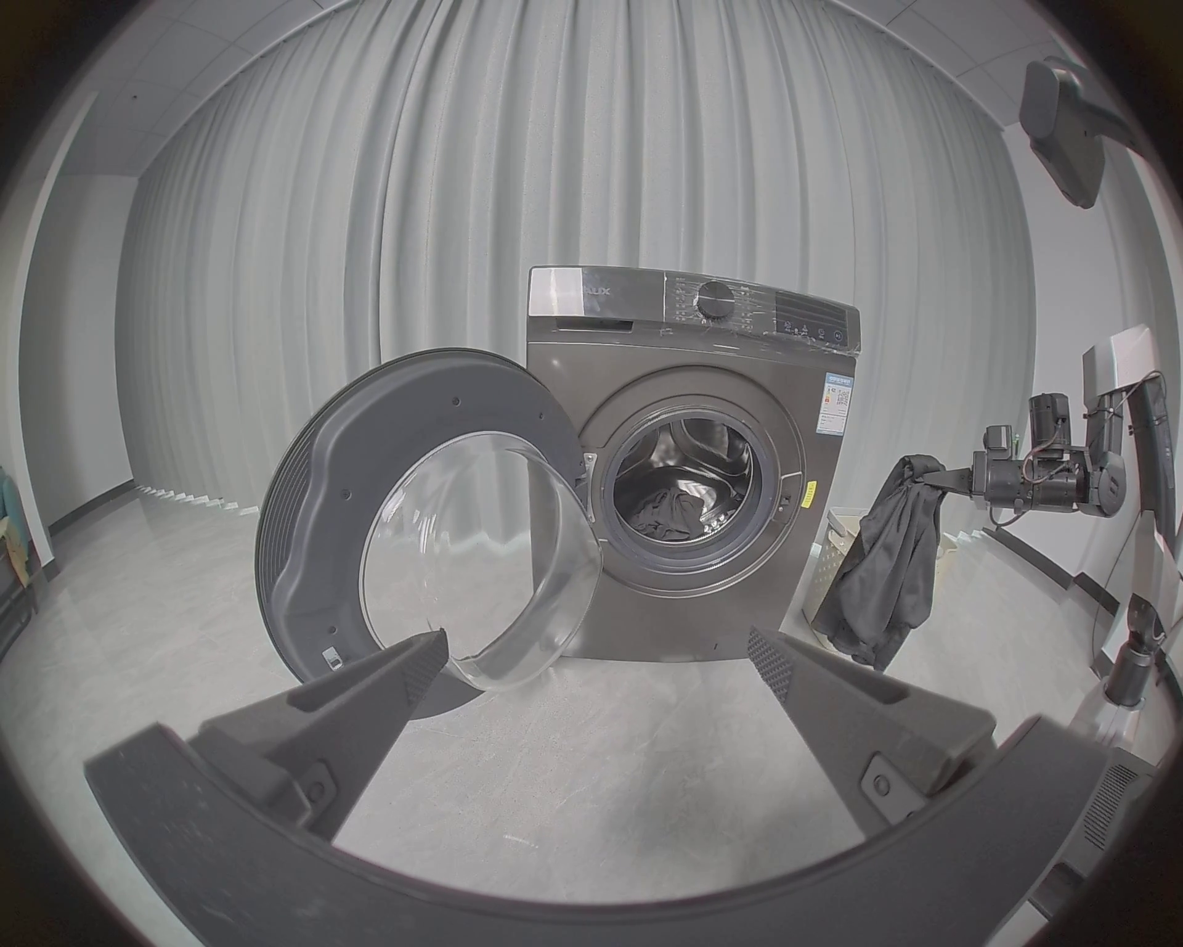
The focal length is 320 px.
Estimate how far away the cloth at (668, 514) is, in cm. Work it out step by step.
Actual size ≈ 17.8 cm
Edges: (632, 515), (701, 514)
Apparent size = √((701 − 632)² + (515 − 514)²) = 69 px
Depth = focal length × actual size / apparent size = 320 × 17.8 / 69 = 82.6 cm
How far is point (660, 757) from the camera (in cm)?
50.8
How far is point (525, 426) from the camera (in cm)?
38.8
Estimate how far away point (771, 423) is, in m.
0.533
